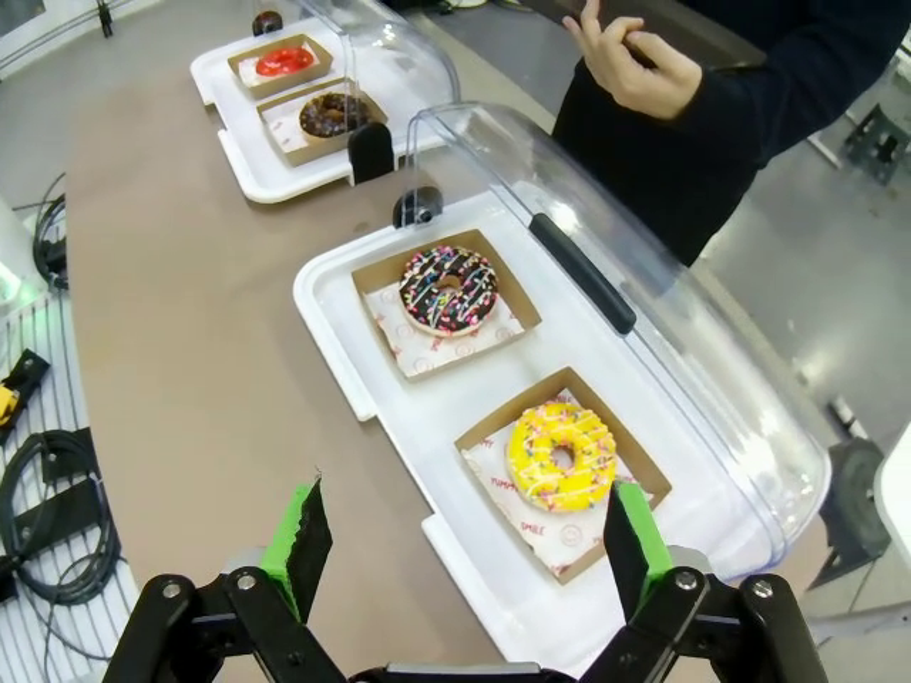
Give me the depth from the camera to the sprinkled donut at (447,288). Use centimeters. Roughly 49.6 centimeters from the viewpoint.
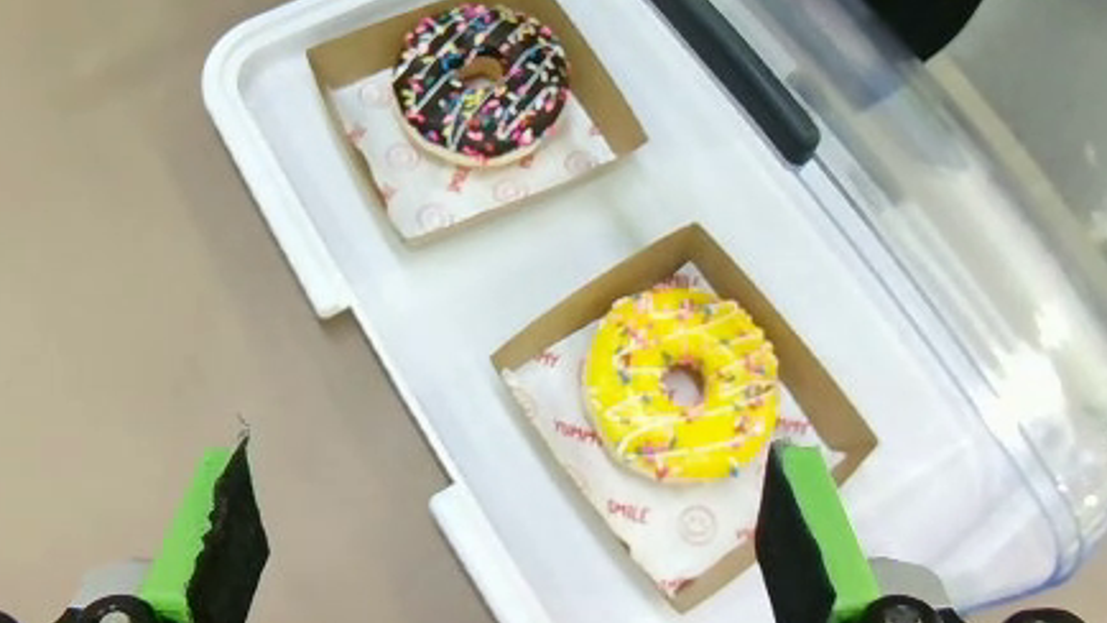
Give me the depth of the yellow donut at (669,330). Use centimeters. Roughly 41.8 centimeters from the viewpoint.
